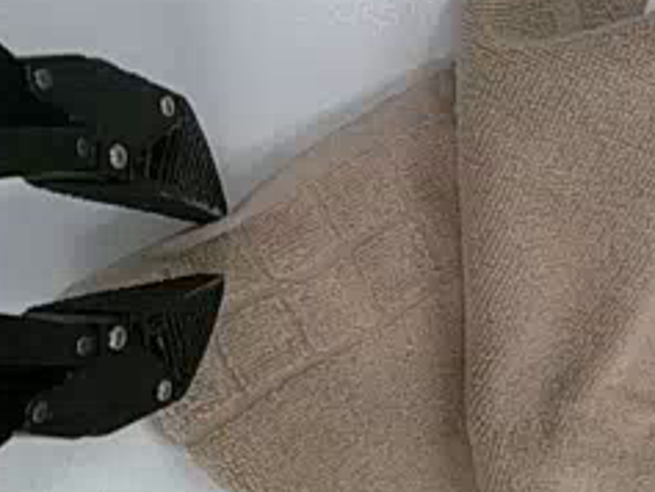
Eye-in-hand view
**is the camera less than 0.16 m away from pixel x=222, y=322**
No.

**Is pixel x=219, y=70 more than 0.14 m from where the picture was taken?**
Yes.

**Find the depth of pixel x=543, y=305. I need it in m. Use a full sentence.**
The depth of pixel x=543, y=305 is 0.212 m.

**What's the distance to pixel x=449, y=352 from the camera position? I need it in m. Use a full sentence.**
From the viewpoint of this photo, pixel x=449, y=352 is 0.226 m away.

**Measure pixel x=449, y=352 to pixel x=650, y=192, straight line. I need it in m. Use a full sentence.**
Pixel x=449, y=352 and pixel x=650, y=192 sit about 0.095 m from each other.

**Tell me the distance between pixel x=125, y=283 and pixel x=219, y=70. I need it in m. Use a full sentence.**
A string stretched from pixel x=125, y=283 to pixel x=219, y=70 would measure 0.075 m.

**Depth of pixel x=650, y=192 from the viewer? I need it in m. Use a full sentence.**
The z-distance from the camera to pixel x=650, y=192 is 0.200 m.

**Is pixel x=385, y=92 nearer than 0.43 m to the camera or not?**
Yes.

